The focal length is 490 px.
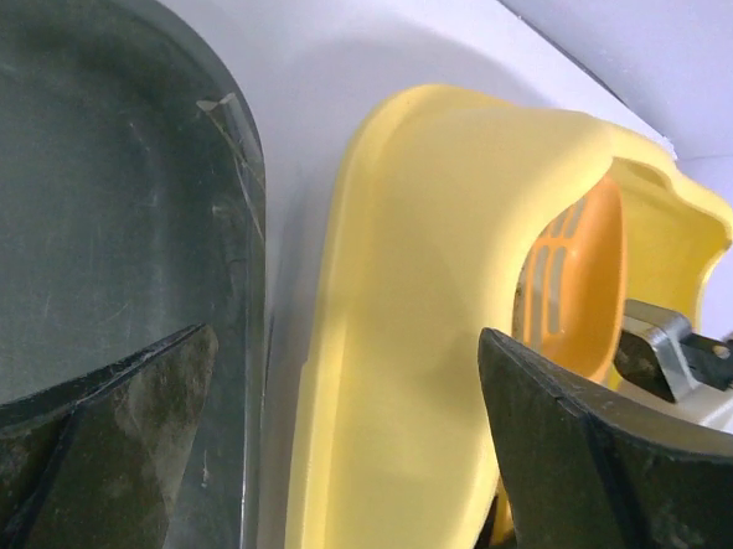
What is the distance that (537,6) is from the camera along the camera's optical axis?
15.65 inches

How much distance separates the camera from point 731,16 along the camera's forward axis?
37.0cm

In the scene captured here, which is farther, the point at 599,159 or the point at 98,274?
the point at 98,274

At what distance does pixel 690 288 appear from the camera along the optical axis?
31.2 cm

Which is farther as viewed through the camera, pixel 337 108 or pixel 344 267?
pixel 337 108

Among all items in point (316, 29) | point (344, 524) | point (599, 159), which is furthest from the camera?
point (316, 29)

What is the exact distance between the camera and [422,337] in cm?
18.0

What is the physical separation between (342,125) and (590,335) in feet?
0.588

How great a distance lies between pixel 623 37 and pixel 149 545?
496mm

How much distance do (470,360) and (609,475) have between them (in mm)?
81

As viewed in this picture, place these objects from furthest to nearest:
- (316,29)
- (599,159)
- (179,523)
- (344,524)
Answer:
(316,29)
(179,523)
(344,524)
(599,159)

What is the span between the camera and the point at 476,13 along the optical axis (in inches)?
14.20

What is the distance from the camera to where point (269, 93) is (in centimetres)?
25.6

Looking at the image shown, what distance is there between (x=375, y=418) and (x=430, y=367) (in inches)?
1.29

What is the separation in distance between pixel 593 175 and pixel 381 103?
91 millimetres

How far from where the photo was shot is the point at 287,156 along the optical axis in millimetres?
266

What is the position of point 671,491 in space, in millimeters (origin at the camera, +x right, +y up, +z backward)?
(47, -33, -74)

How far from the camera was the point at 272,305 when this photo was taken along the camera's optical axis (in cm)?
26.6

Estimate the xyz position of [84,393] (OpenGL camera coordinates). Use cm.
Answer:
(-5.2, -2.2, -8.8)

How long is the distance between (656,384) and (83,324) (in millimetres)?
268

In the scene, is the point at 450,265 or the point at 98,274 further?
the point at 98,274

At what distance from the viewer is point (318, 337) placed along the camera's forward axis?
19.4 cm

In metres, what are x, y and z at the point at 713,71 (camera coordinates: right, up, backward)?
(0.322, 0.189, -0.450)
